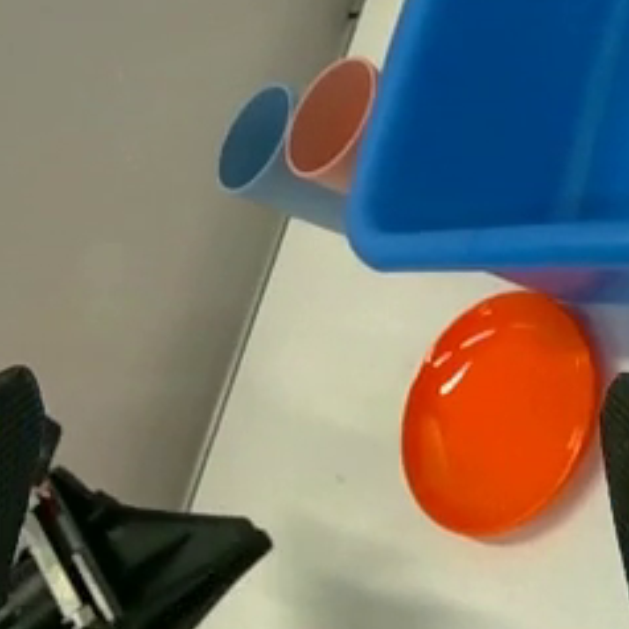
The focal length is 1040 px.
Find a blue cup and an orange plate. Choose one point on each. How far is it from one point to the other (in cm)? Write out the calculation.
Blue cup: pixel (249, 159), depth ≈ 76.9 cm
Orange plate: pixel (503, 400), depth ≈ 63.5 cm
Offset in the image plane ≈ 23.2 cm
Depth offset = 76.9 - 63.5 = 13.4 cm
Distance = √(offset in the image plane² + depth offset²) = √(23.2² + 13.4²) = 26.8 cm
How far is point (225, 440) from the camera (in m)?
0.860
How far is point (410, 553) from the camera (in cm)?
65.0
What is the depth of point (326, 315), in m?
0.819
